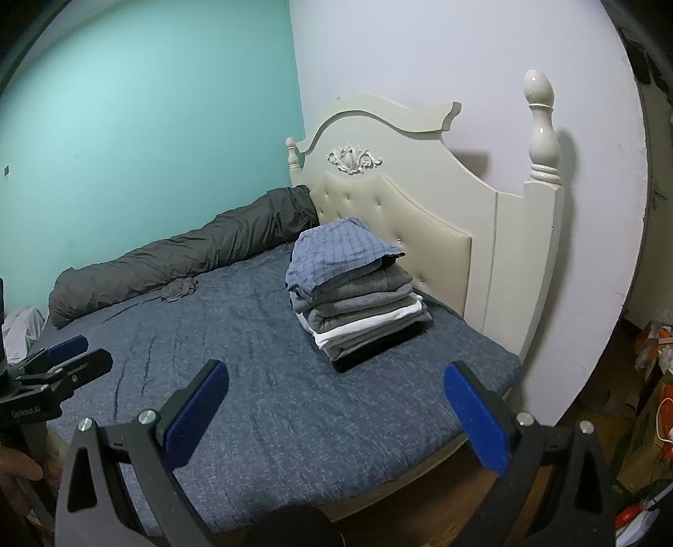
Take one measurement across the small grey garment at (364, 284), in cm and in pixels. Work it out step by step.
True size ≈ 25.3 cm
Edge pixels: (292, 305), (408, 273)
Size in the image = √((408 − 292)² + (305 − 273)²) = 120 px
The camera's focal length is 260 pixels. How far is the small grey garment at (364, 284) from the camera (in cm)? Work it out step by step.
Distance from the camera = focal length × true size ÷ size in the image = 260 × 25.3 ÷ 120 = 54.8 cm
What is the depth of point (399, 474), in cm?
34.1
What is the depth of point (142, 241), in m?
1.19
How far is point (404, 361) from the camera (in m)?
0.52
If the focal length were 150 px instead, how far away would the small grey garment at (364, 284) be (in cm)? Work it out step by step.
Distance from the camera = focal length × true size ÷ size in the image = 150 × 25.3 ÷ 120 = 31.6 cm
